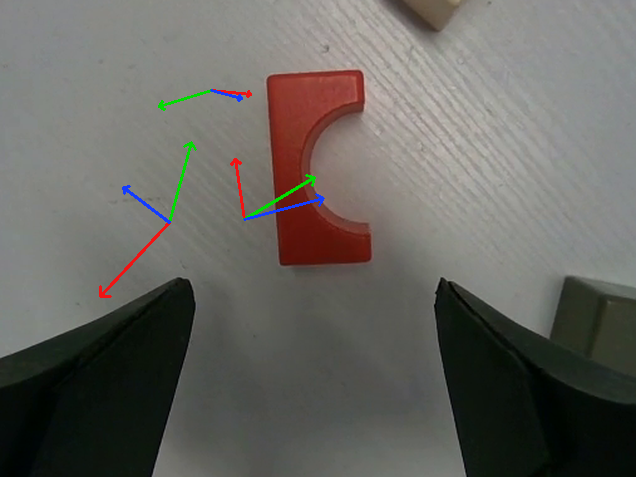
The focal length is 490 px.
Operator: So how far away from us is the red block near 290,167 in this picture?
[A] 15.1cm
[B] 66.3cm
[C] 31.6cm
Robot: A
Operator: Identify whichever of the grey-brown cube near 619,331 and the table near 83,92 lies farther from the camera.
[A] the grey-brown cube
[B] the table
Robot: B
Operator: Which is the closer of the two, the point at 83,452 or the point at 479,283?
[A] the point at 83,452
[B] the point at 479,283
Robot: A
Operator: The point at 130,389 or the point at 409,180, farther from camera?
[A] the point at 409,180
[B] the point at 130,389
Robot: A
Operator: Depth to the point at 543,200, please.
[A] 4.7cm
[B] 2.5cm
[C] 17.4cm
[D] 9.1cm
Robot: C
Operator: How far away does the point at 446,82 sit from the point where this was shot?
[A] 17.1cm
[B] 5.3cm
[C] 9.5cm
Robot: A
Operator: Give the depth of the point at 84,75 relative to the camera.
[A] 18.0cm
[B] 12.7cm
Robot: A
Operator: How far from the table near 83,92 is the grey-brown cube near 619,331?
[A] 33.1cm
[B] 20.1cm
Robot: B
